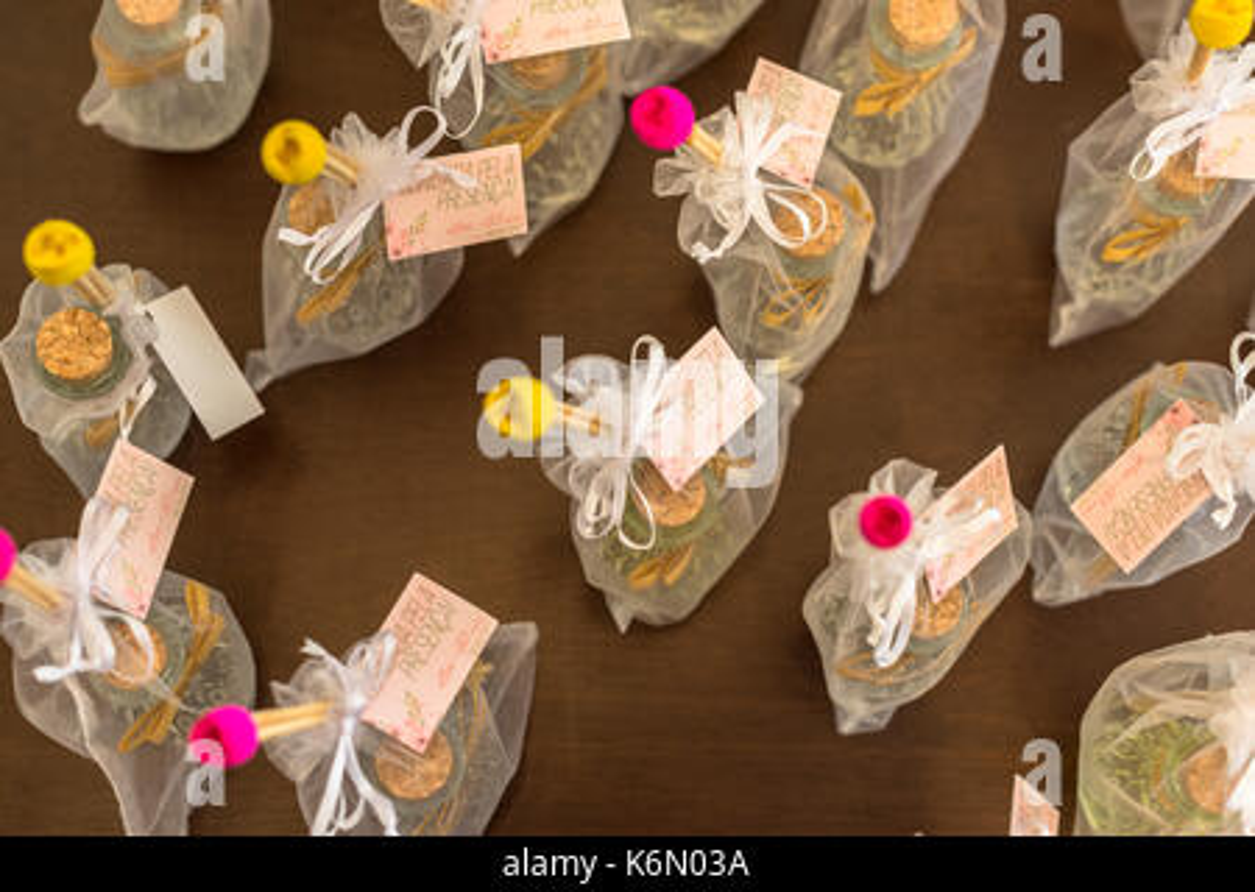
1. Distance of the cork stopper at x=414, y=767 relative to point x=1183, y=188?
315mm.
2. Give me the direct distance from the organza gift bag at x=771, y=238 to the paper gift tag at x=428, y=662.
178mm.
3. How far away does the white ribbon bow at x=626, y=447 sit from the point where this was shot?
642mm.
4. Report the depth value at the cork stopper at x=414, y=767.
648mm.
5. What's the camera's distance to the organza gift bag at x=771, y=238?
681mm.
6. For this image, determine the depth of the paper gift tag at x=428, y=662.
657mm.
